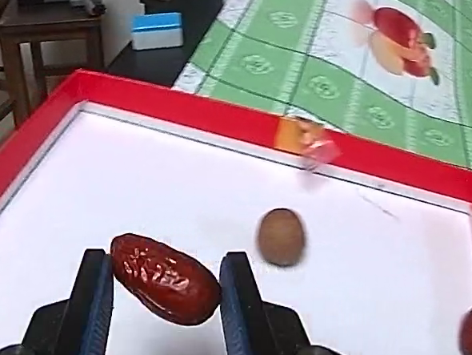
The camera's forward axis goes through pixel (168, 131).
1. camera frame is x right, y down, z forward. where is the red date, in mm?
(0, 37, 119)
